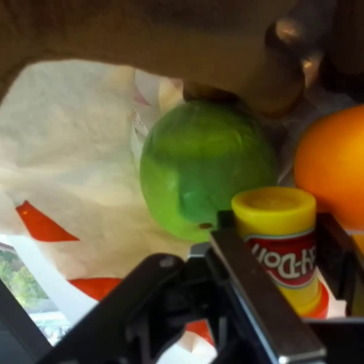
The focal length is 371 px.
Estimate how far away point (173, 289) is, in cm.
10.9
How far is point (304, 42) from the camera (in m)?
0.183
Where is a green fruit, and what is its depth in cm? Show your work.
Location: (201, 162)
Opposite edges: (148, 209), (254, 120)
Span in the image = √((254 − 148)² + (209 − 120)²) = 138 px
Actual span ≈ 6.8 cm
Depth = focal length × actual span ÷ span in the image = 371 × 6.8 ÷ 138 = 18.3 cm
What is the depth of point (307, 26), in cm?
17.9
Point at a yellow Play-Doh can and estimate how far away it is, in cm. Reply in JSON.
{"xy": [287, 256], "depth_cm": 14.5}
